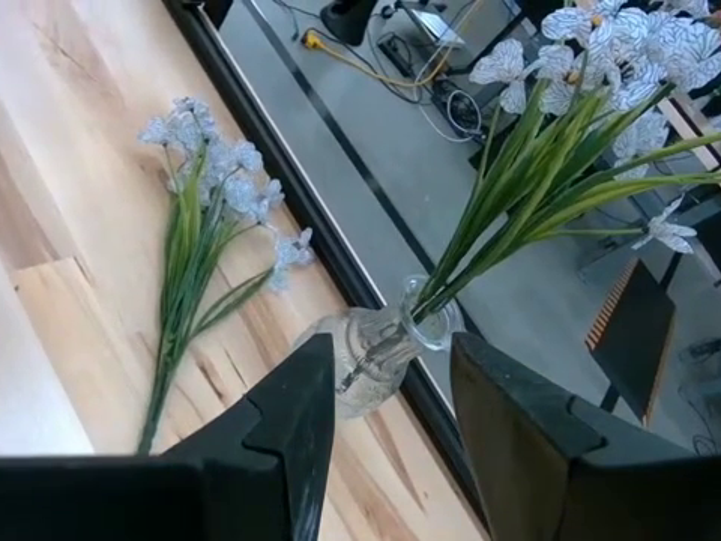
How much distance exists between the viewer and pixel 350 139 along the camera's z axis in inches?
84.70

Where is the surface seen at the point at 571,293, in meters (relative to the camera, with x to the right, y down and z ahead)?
(1.123, 0.124, 2.592)

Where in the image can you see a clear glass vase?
(379, 361)

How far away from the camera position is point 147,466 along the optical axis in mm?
33

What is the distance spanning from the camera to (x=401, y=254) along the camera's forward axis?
1.938 metres

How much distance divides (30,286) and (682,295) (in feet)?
13.835

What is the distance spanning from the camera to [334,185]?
1908mm

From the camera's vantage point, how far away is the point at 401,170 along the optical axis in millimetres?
2263

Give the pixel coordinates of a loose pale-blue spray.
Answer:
[214,181]

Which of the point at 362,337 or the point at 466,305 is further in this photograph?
the point at 466,305

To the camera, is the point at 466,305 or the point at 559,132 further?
the point at 466,305

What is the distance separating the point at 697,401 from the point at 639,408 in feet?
2.519

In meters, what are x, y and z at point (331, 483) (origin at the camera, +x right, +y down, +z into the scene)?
(-0.021, 0.148, 0.334)

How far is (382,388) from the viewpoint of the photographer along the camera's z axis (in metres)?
0.314

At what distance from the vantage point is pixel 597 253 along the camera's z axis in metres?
3.092

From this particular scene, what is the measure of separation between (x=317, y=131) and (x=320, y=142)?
6.2 centimetres

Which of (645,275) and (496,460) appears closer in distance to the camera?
(496,460)

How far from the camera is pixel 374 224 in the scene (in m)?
1.937

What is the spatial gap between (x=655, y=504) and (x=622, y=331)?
10.052 ft
